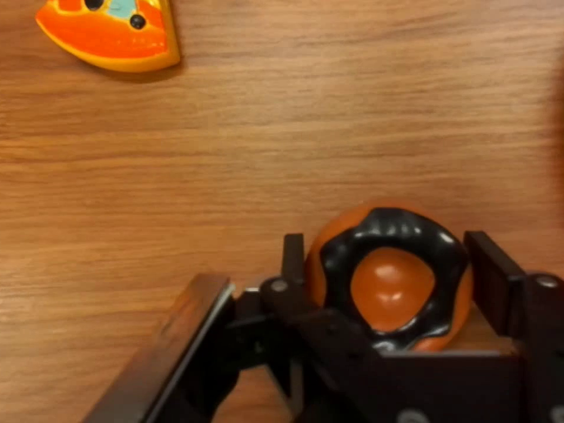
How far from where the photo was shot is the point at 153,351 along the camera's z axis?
0.10 m

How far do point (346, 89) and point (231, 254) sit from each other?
88 millimetres

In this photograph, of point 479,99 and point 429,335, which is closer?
point 429,335

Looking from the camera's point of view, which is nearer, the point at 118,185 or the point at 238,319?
the point at 238,319

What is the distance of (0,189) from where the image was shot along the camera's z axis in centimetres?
22.0

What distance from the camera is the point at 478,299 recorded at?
148 mm

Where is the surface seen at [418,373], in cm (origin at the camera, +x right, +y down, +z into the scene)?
(2.8, 3.4, 8.8)

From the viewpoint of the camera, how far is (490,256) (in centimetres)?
13.9

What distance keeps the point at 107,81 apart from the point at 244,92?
0.07 m

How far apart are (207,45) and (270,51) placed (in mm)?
30

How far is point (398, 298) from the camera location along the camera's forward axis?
145 mm

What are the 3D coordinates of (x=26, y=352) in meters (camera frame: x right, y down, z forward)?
(-0.121, 0.067, 0.215)

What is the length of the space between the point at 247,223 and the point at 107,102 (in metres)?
0.09

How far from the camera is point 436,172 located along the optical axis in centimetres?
17.4

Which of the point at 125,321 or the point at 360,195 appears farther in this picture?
the point at 125,321

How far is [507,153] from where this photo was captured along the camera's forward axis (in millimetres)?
168

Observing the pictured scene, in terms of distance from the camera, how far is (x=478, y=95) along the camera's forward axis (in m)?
0.17

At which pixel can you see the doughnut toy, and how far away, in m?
(446, 312), 0.141 m
